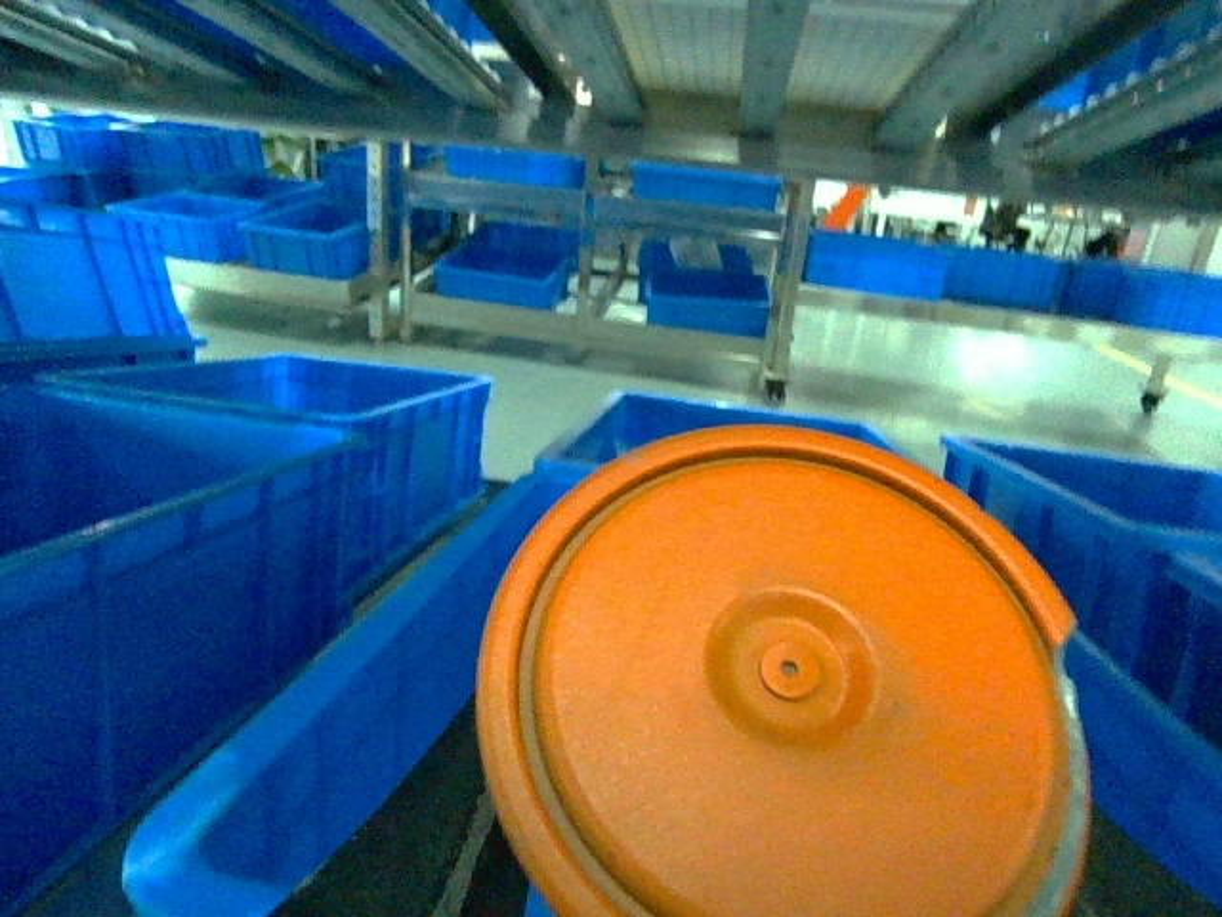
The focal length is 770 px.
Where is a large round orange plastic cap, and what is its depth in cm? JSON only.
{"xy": [770, 692], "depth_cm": 6.3}
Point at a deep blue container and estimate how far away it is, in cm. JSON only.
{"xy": [417, 419], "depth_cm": 78.8}
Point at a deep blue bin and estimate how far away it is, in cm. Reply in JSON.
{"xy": [172, 539], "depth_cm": 40.9}
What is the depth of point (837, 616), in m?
0.064
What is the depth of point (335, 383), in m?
1.004
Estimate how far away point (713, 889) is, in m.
0.058
